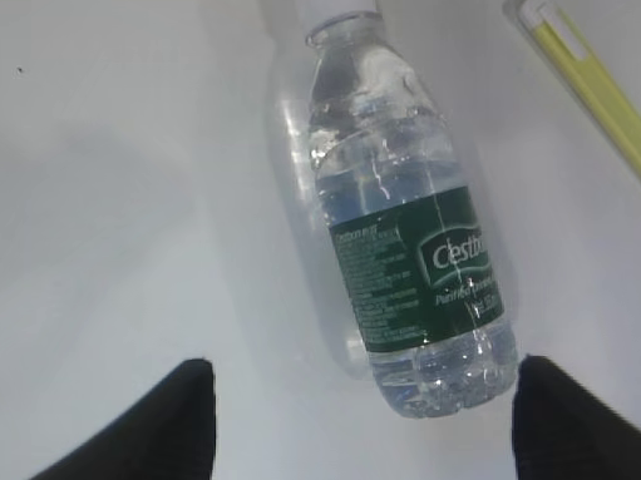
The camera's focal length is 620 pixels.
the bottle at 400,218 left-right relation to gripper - right
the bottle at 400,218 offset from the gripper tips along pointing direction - 115 millimeters
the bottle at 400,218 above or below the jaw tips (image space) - above
